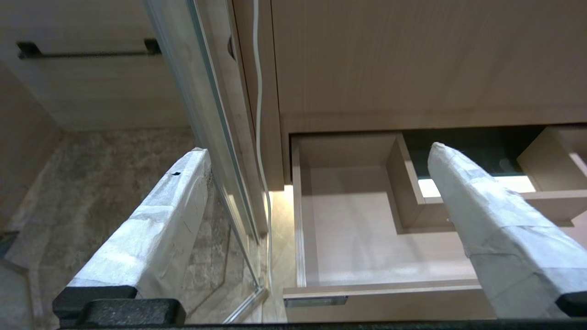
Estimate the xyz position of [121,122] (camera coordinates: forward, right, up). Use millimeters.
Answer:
(1303, -765, 213)

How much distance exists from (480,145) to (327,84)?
663mm

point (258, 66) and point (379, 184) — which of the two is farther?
point (379, 184)

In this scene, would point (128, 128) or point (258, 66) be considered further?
point (128, 128)

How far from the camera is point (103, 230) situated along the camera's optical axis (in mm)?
1022

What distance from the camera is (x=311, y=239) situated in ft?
2.396

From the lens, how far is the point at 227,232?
1.034 metres

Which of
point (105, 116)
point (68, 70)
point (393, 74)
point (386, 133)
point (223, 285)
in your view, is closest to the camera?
point (393, 74)

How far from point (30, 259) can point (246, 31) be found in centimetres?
105.4

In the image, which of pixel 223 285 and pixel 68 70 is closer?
pixel 223 285

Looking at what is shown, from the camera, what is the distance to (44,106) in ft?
3.978

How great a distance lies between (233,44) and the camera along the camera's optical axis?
45.7 centimetres

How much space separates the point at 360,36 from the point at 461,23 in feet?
0.550

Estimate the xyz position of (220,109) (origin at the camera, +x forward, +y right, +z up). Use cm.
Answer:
(50.3, -12.6, 10.3)

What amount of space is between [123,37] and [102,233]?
0.679 m

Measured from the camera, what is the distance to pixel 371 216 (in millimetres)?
766

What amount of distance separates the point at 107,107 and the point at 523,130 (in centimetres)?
153.6

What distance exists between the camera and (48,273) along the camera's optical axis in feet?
3.054

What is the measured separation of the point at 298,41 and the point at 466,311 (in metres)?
0.583

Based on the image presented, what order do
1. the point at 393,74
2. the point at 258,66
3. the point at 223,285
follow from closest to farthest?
the point at 258,66 < the point at 393,74 < the point at 223,285

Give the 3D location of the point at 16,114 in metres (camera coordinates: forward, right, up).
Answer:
(1.103, -1.044, 0.209)

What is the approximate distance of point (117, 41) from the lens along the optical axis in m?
1.018

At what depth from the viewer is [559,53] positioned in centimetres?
54.9
